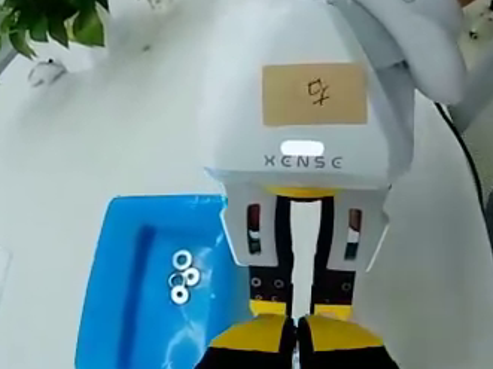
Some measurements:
In this image, would the tan label be right or left of the blue tray located at (143, 342)?
1. right
2. left
1
Is the tan label slimmer than 30 mm?
1. Yes
2. No
1
When the tan label is moved to the blue tray located at (143, 342), is the motion up or down in the image?
1. up
2. down
2
Looking at the blue tray located at (143, 342), would the tan label have to come closer to the camera or go farther from it to end up there?
1. closer
2. farther
2
